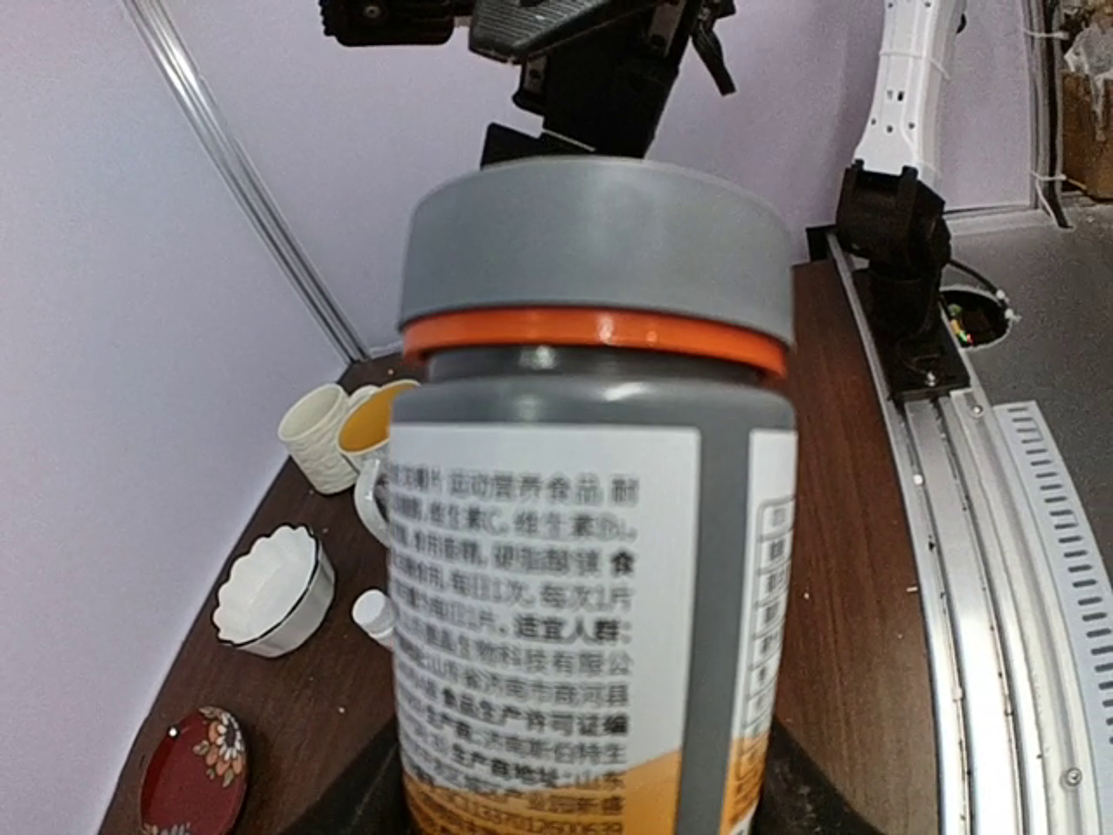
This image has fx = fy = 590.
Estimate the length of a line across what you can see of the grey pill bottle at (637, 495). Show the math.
True size ≈ 4.4 cm
Endpoints: (390, 495), (793, 495)
Size in pixels = 793 − 390 = 403 px
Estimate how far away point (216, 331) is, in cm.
67.9
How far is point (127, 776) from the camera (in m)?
0.414
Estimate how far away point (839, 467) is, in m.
0.402
